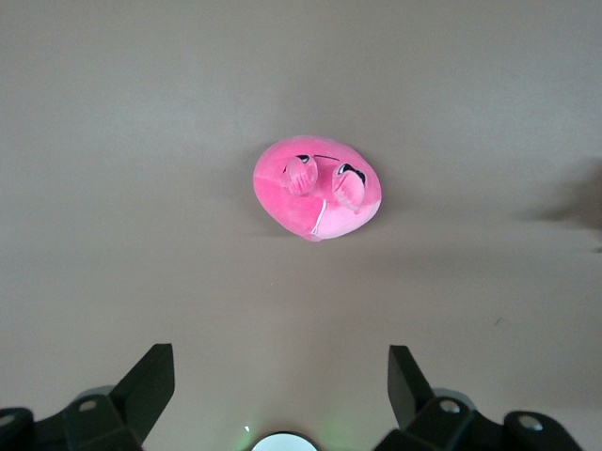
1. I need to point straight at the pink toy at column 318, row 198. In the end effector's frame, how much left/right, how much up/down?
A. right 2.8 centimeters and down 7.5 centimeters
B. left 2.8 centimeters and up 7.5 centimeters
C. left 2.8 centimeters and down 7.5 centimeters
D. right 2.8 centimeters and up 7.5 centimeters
D
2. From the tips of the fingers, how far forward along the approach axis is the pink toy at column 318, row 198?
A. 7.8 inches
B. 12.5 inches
B
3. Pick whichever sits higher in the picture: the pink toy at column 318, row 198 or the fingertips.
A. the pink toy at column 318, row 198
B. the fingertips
A
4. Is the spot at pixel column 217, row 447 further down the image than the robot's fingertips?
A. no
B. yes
B
